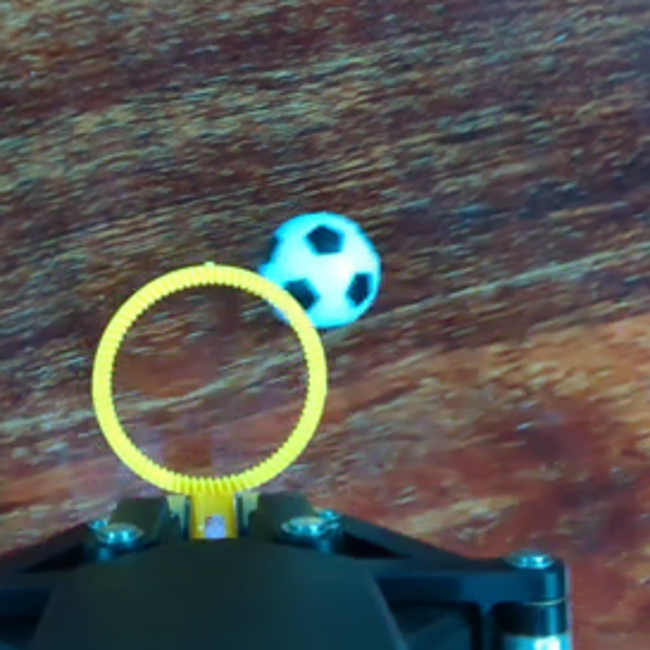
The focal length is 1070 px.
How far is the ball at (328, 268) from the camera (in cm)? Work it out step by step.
True span: about 3.6 cm
Edge pixels: (282, 224), (368, 306)
Apparent span = sqrt((368 - 282)^2 + (306 - 224)^2) = 119 px
Depth = focal length * true span / apparent span = 1070 * 3.6 / 119 = 32.4 cm
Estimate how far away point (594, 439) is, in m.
0.331
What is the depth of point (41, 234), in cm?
31.3
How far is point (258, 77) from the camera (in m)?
0.316
